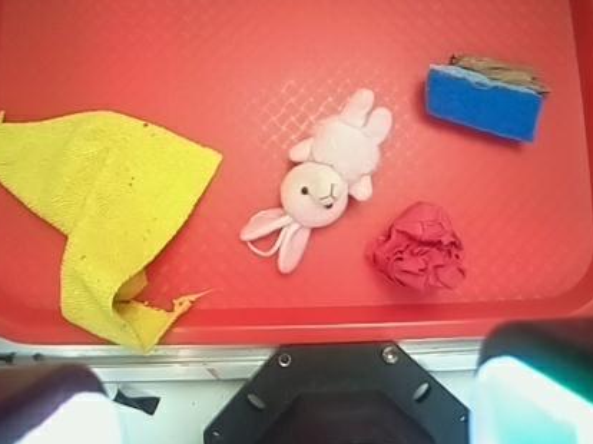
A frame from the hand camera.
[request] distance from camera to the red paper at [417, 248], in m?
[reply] Along the camera's viewing axis, the red paper at [417, 248] is 0.255 meters out.
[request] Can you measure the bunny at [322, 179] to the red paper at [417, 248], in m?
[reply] distance from the bunny at [322, 179] to the red paper at [417, 248] is roughly 0.063 meters
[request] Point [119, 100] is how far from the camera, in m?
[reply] From the lens, point [119, 100] is about 0.288 meters away.
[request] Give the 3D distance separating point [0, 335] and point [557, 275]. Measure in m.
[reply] The actual distance between point [0, 335] and point [557, 275] is close to 0.336 meters.
